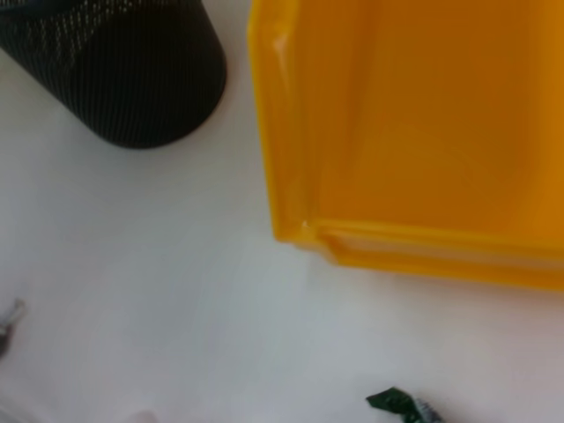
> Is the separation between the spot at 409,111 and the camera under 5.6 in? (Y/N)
N.
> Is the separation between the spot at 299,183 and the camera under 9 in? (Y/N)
Y.
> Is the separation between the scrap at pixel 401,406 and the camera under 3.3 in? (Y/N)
N.
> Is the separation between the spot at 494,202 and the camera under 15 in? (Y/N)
Y.
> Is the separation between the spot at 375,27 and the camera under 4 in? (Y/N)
N.
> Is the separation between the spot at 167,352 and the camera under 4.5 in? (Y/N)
N.
